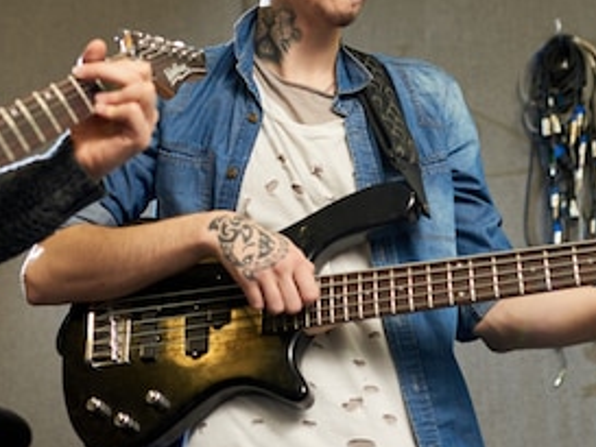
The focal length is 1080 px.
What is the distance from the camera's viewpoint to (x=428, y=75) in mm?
2032

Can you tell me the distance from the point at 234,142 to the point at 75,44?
223 cm

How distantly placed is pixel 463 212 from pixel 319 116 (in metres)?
0.30

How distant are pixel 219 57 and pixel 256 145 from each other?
0.75 ft

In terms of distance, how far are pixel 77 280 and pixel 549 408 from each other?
1.87m

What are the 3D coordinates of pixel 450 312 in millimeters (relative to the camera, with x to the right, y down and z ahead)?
(243, 143, 1764)

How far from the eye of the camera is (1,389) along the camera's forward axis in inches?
142

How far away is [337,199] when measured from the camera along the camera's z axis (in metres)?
1.73

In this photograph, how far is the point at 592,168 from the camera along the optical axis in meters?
3.23

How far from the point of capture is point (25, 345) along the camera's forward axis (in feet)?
11.9

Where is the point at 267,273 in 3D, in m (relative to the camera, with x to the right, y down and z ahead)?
(-0.04, 0.07, 1.56)

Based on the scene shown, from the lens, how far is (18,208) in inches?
44.6

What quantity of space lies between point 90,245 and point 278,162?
35cm

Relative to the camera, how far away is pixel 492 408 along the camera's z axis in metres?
3.18

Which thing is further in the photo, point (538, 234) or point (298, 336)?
point (538, 234)

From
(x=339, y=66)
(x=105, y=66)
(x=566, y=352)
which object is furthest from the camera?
(x=566, y=352)

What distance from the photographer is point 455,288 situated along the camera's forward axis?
166 centimetres

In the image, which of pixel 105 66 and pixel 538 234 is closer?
pixel 105 66

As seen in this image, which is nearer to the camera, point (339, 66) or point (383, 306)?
point (383, 306)

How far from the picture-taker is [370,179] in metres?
1.78

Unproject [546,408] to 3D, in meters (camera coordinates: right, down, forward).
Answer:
(0.70, 0.53, 3.16)

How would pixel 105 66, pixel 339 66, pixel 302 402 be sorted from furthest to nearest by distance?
pixel 339 66, pixel 302 402, pixel 105 66

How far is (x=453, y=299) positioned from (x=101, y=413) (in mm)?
566
